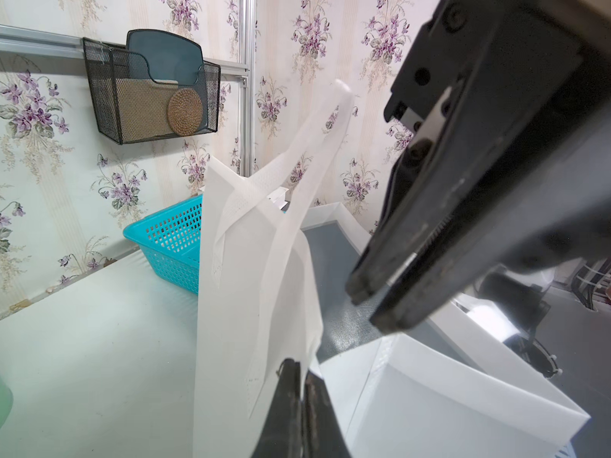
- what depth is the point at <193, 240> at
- about 63.2 cm
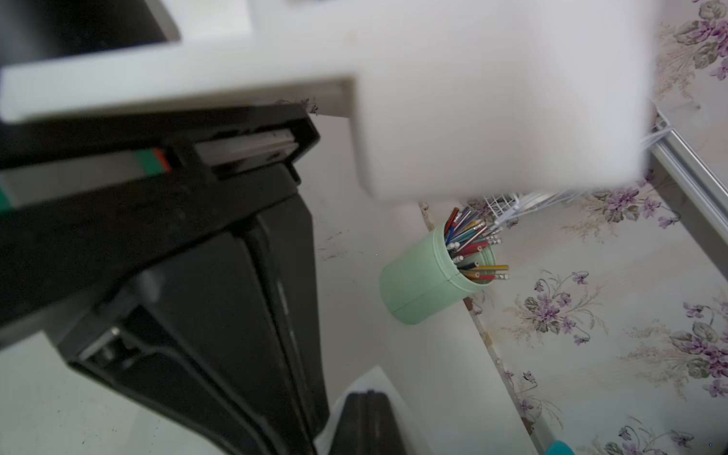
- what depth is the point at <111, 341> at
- about 7.9 cm
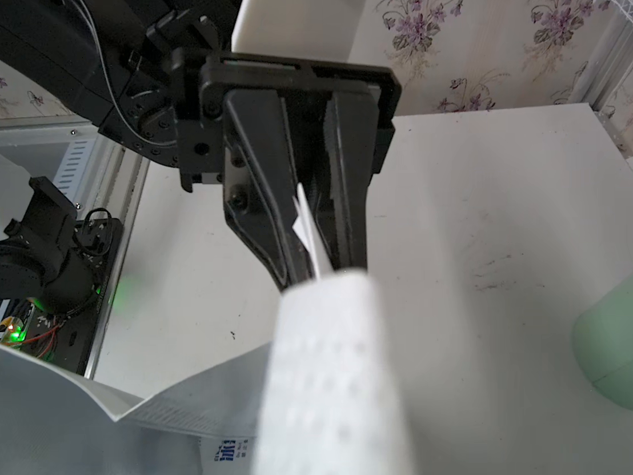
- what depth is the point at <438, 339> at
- about 42.0 cm
